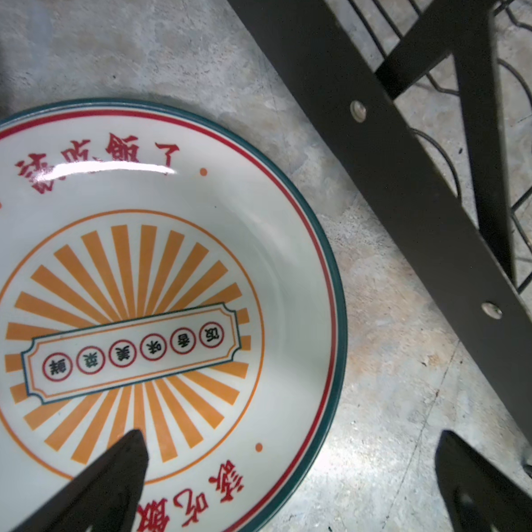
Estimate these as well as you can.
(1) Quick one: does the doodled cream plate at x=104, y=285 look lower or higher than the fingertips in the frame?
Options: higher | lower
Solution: higher
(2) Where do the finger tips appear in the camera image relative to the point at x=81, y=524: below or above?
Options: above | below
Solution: above
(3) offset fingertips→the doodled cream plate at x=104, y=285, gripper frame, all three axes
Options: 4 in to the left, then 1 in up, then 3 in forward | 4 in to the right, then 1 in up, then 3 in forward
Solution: 4 in to the left, then 1 in up, then 3 in forward
